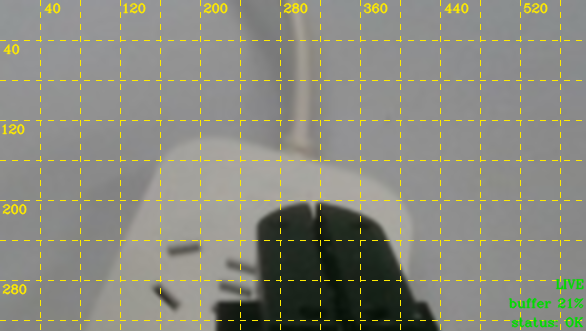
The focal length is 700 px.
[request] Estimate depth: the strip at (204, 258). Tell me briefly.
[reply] Around 15.7 centimetres.
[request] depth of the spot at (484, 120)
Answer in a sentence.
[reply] The depth is 26.0 centimetres.
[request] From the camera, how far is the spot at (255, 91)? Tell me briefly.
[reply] 24.6 centimetres.
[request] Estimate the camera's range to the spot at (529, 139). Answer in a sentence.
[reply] It's about 25.8 centimetres away.
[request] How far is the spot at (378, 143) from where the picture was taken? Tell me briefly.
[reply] Estimated at 24.1 centimetres.
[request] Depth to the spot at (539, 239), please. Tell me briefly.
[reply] 22.6 centimetres.
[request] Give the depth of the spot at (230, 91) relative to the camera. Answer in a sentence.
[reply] The camera is 24.4 centimetres from the spot at (230, 91).
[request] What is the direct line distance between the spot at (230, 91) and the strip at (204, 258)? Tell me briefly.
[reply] 9.9 centimetres or so.
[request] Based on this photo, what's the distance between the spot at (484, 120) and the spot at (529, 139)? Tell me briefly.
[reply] Best guess: 1.7 centimetres.
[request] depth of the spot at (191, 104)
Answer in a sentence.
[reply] It's roughly 23.7 centimetres from the lens.
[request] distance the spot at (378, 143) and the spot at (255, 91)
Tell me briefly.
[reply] 4.6 centimetres
